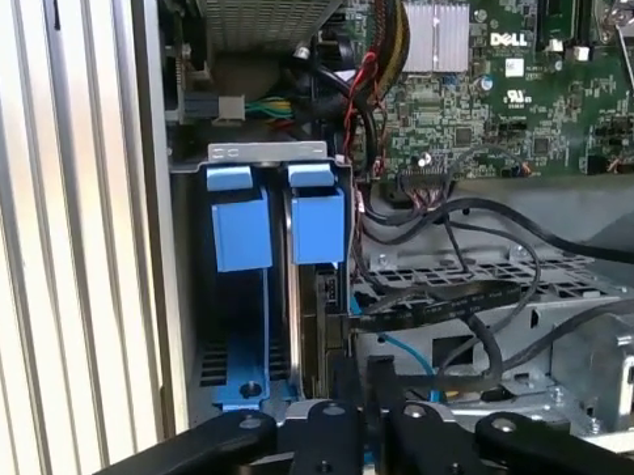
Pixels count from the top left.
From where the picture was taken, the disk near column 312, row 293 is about 21.1 centimetres away.
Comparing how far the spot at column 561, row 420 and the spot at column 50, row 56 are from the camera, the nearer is the spot at column 561, row 420.
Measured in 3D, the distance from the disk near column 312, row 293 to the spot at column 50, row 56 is 23.3 centimetres.
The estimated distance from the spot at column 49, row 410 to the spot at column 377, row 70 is 30.7 centimetres.
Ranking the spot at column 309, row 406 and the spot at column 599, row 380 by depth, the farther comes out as the spot at column 599, row 380.
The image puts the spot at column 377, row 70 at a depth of 26.5 centimetres.
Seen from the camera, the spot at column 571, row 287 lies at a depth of 31.4 centimetres.
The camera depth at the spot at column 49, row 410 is 35.3 centimetres.
